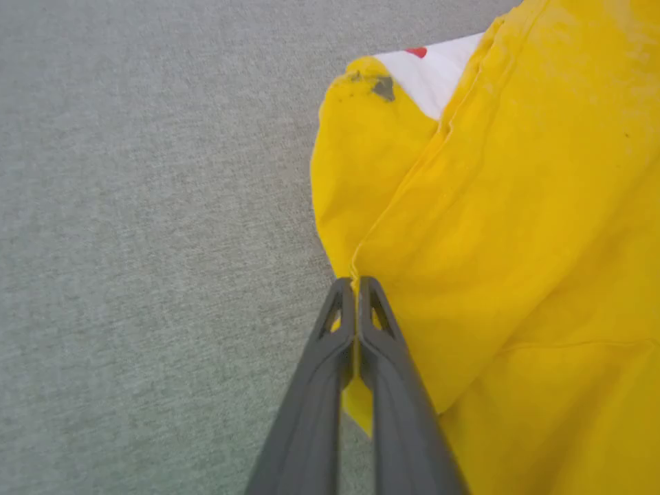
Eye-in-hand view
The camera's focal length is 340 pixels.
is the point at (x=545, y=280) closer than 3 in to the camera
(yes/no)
No
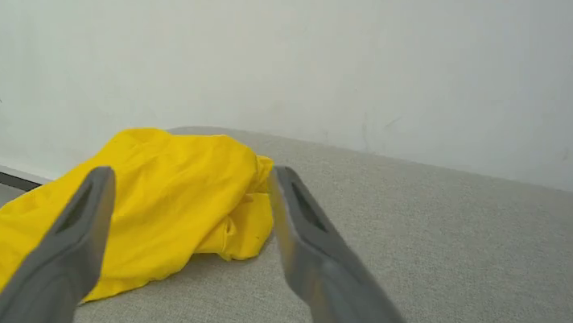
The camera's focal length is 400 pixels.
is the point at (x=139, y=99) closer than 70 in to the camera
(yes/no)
Yes
